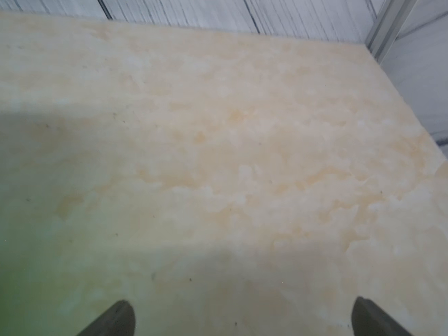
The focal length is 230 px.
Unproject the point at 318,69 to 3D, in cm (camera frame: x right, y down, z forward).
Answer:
(12.8, -12.3, 29.8)

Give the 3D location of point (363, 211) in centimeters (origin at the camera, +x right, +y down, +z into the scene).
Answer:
(11.6, 3.4, 17.9)

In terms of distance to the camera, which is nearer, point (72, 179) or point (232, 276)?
point (232, 276)

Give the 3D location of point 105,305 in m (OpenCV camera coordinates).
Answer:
(-0.066, 0.073, 0.136)

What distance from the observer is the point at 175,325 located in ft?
0.43

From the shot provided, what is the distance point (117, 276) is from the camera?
14.5cm

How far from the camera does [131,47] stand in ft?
0.95

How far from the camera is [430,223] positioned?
0.17m

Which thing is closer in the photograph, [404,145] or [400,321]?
[400,321]

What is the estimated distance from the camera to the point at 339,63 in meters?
0.31

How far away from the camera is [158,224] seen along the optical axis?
0.16 meters

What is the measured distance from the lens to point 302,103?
0.25 meters

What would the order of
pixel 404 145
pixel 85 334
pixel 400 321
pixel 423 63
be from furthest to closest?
pixel 423 63 → pixel 404 145 → pixel 400 321 → pixel 85 334

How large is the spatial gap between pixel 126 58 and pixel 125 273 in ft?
0.74

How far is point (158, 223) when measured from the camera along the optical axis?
16.5 centimetres

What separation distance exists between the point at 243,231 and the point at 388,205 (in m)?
0.13

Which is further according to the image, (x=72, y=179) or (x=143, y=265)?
(x=72, y=179)

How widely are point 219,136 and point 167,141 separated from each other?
4.7cm

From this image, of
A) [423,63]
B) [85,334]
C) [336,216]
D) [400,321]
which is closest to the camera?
[85,334]

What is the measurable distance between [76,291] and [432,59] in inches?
17.80

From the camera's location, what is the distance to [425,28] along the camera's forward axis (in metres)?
0.30

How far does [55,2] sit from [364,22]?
457mm

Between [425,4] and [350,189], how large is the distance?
12.07 inches
